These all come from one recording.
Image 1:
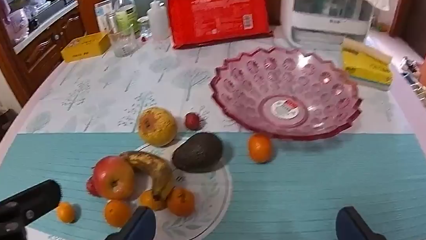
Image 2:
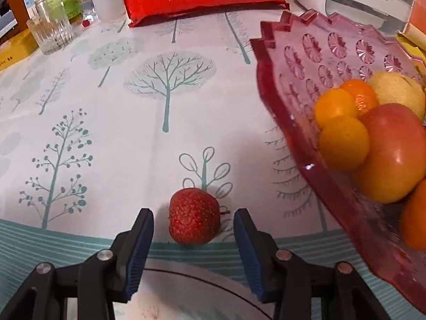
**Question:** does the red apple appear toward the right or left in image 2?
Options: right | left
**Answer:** right

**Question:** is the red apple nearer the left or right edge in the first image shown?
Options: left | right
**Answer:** left

